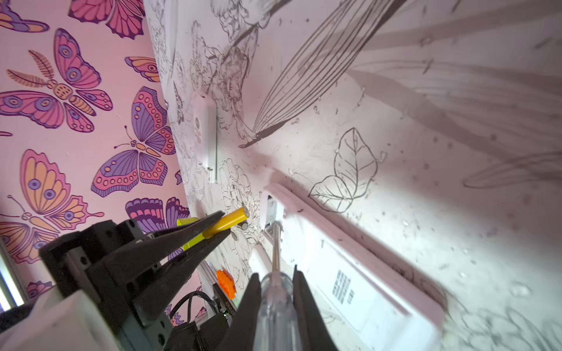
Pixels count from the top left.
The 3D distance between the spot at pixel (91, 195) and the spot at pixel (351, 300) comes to 65 centimeters.
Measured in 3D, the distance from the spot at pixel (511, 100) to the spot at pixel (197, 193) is 49 centimeters.
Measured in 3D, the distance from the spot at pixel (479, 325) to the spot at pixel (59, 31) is 77 centimeters.
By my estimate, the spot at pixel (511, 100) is 7 centimeters from the camera.
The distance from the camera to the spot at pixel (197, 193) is 47 centimeters.
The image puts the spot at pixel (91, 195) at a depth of 51 centimeters.
